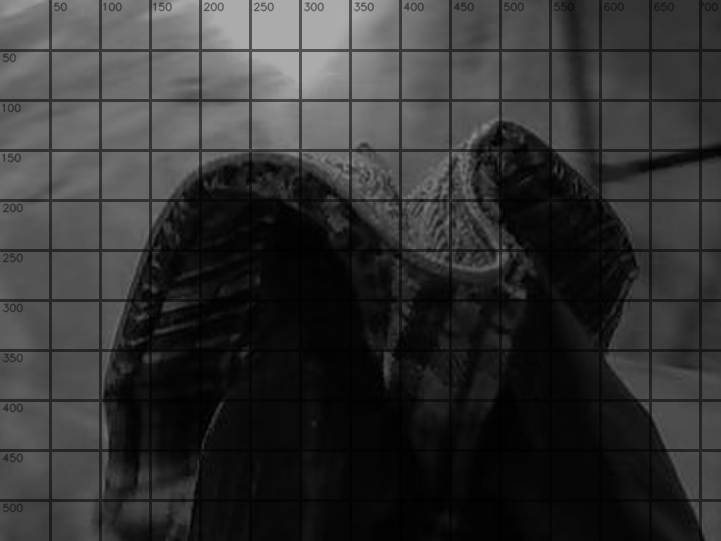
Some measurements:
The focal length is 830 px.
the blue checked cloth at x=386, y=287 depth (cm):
6.2
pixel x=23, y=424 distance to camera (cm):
92.7
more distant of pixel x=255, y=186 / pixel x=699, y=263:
pixel x=699, y=263
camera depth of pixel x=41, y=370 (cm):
96.6
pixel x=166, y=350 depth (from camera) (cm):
10.0
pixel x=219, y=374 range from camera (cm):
10.1
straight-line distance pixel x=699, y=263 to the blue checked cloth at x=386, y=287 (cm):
90.1
